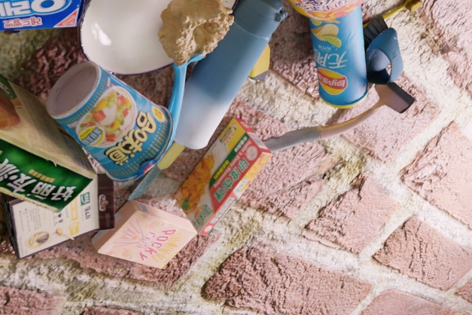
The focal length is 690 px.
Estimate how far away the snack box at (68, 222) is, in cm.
85.1
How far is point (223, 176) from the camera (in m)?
0.966
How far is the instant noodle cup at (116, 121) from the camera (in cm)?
72.5
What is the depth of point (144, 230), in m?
1.004
